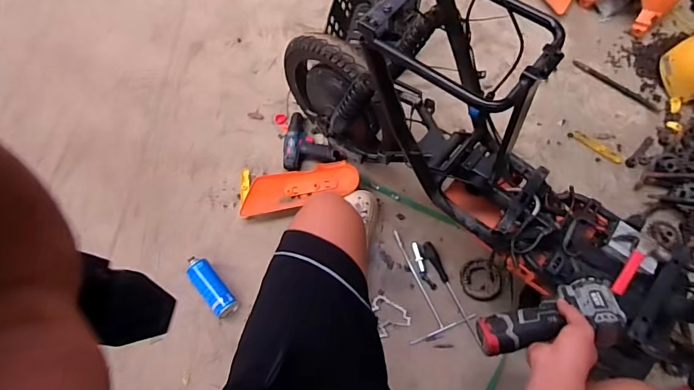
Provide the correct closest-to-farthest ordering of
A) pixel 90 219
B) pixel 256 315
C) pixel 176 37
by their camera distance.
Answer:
pixel 256 315, pixel 90 219, pixel 176 37

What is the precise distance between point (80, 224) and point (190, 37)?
76.1 cm

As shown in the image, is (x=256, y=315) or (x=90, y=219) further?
(x=90, y=219)

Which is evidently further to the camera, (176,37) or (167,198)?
(176,37)

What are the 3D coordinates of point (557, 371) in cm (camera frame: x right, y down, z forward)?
(27.0, 22.6, 54.3)

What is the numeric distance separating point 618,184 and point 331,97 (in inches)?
36.88

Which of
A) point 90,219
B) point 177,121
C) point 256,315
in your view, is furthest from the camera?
point 177,121

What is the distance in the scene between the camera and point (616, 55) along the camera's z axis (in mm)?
1503

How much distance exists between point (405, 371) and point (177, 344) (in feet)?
1.982

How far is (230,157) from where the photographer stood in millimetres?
1355

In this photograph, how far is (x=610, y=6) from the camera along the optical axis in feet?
5.025

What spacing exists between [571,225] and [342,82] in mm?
609

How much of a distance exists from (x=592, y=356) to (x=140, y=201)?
1238 mm

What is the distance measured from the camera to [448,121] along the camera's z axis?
134.7 centimetres

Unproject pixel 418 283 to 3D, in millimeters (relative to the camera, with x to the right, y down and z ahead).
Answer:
(197, 245, 1167)

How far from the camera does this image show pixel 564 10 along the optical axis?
5.159 feet

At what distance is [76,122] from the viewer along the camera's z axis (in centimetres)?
141.2

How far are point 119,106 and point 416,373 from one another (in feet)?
4.170

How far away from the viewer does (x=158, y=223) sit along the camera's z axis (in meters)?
1.280

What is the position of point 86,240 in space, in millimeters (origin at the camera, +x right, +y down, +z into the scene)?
(-757, 134, 1232)

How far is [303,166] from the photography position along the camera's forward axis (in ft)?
4.251

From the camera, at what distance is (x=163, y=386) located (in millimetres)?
1086
